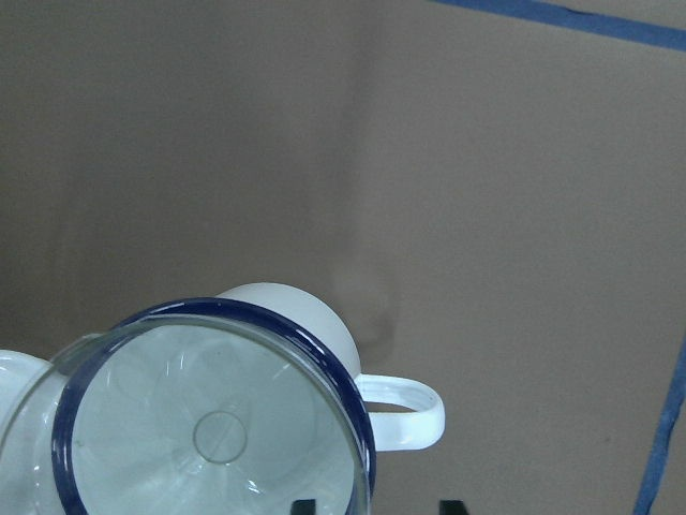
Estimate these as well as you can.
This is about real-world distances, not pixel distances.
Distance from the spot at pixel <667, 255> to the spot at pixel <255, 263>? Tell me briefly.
Around 209 millimeters, point to point.

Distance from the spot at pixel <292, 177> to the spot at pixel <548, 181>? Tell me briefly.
Around 129 millimeters, point to point.

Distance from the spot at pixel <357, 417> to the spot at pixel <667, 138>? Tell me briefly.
Around 204 millimeters, point to point.

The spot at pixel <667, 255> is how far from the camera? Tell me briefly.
250 millimeters.

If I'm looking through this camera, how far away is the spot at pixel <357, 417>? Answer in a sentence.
It's roughly 181 millimeters from the lens.

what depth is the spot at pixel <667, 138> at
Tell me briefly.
Around 245 millimeters.

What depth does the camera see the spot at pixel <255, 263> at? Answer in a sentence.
The camera is 261 millimeters from the spot at pixel <255, 263>.

